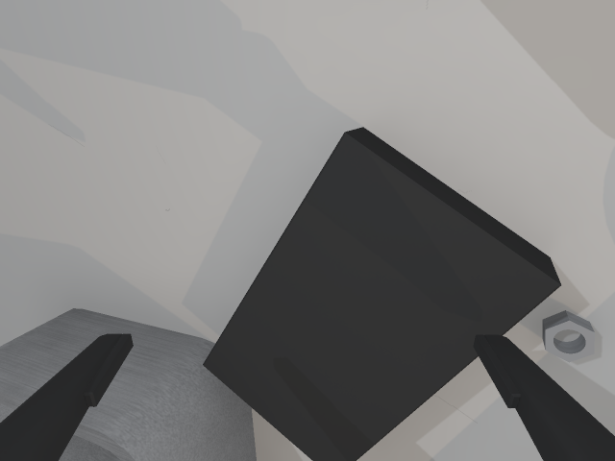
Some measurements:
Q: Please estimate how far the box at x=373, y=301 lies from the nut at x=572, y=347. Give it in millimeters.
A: 65 millimeters
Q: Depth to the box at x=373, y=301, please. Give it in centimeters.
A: 12.6 centimeters
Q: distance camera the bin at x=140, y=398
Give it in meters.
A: 0.157 meters
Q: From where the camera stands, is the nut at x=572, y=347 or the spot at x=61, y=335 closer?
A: the nut at x=572, y=347
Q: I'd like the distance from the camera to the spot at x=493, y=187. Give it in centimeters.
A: 12.2 centimeters
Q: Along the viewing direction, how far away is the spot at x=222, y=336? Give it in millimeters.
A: 158 millimeters
